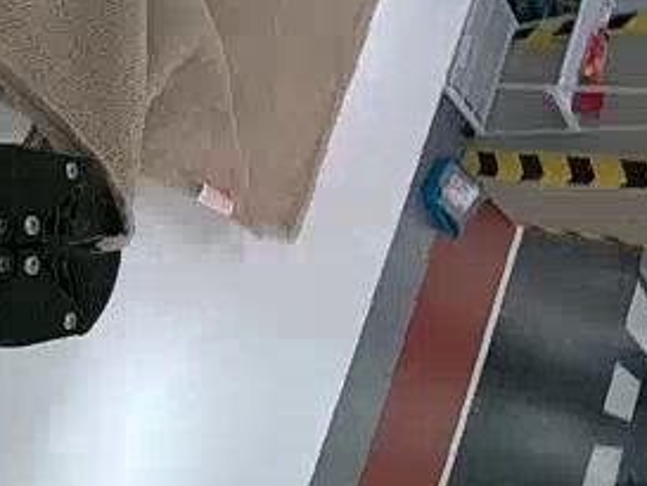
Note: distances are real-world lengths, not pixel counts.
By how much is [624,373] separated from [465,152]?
5.323 meters

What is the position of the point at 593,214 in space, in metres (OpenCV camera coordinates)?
(1.205, -0.128, 2.365)

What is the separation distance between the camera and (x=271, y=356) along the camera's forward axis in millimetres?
456

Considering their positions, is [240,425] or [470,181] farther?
[470,181]

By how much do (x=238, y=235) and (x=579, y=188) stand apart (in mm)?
2046

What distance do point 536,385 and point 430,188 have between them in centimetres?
238.5

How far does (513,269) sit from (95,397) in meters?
3.036

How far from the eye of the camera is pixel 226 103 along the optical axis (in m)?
0.355

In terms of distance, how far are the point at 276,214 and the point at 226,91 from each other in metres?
0.118

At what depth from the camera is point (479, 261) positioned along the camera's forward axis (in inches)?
107.36

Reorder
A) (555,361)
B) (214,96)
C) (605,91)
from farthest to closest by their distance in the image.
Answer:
(555,361) → (605,91) → (214,96)

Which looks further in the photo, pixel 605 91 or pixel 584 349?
pixel 584 349

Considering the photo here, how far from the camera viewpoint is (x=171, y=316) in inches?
14.66

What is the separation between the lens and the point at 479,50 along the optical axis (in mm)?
2160

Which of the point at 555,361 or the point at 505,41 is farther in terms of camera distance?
the point at 555,361

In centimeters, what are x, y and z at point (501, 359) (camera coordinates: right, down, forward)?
(108.1, 71.0, 320.7)

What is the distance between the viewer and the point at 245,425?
1.465 feet

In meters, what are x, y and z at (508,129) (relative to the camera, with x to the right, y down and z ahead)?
(0.784, -0.486, 2.235)

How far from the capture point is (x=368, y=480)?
2.237m

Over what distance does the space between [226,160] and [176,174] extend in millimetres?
43

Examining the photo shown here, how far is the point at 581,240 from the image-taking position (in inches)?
160.37

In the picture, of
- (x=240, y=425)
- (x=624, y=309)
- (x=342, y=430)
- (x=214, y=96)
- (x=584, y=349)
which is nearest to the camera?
(x=214, y=96)

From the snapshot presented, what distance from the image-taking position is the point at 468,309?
2723 millimetres
